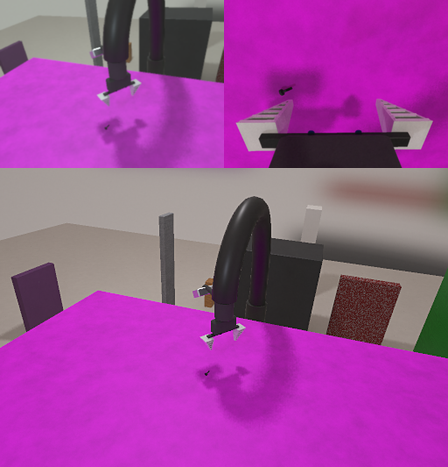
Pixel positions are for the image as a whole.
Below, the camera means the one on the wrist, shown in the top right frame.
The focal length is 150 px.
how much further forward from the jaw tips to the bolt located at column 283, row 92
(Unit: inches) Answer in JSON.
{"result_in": 2.3}
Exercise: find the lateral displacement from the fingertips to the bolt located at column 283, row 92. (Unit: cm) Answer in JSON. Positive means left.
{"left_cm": 7.5}
